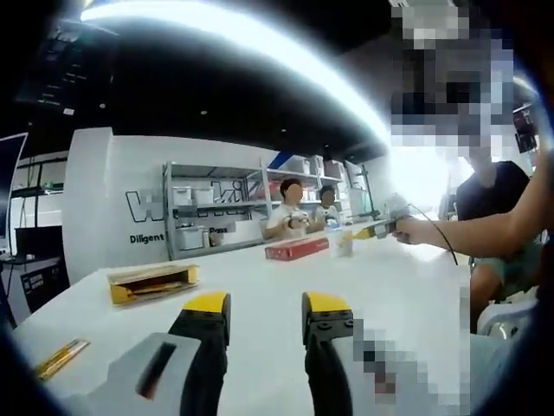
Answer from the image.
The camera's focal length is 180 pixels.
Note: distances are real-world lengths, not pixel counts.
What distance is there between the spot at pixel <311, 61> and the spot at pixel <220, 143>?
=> Roughly 7.2 ft in a straight line.
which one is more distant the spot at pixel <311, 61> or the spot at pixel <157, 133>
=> the spot at pixel <157, 133>
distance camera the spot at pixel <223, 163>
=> Around 10.4 ft.
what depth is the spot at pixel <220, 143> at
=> Approximately 10.4 ft.
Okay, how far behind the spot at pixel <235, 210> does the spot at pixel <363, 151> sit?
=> Just about 5.7 ft.
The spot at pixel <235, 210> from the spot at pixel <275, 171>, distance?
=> My estimate is 3.2 ft.
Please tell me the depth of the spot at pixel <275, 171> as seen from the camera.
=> About 10.3 ft from the camera.
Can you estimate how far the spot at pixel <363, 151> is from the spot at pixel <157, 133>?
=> They're about 17.3 ft apart.
